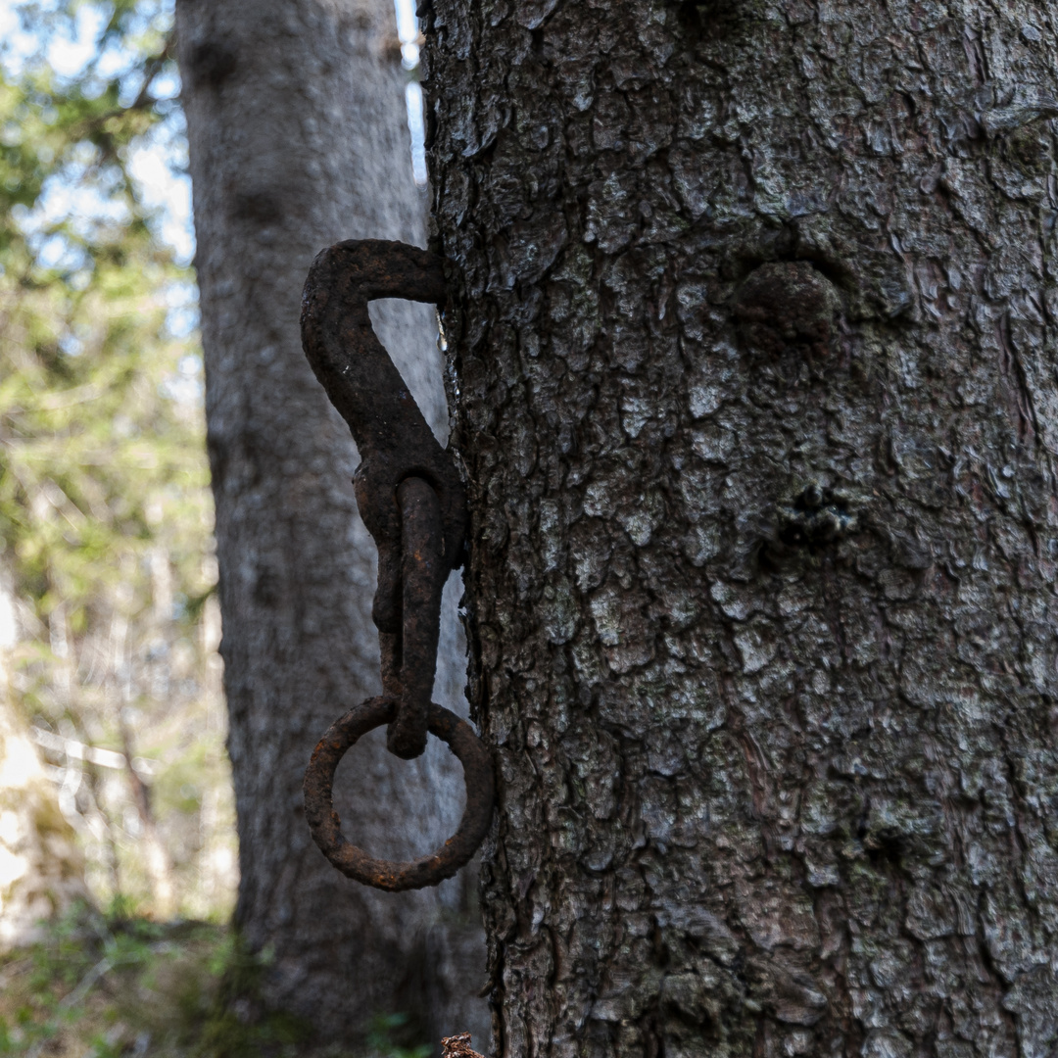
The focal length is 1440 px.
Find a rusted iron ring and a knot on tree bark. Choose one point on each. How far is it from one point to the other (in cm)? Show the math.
Rusted iron ring: pixel (392, 868), depth ≈ 52.9 cm
Knot on tree bark: pixel (789, 310), depth ≈ 49.0 cm
Offset in the image plane ≈ 24.2 cm
Depth offset = 52.9 - 49.0 = 3.9 cm
Distance = √(offset in the image plane² + depth offset²) = √(24.2² + 3.9²) = 24.5 cm
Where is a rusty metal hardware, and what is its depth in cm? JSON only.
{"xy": [402, 541], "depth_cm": 54.2}
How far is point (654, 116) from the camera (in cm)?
51.2
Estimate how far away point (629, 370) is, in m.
0.511
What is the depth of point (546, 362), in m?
0.525
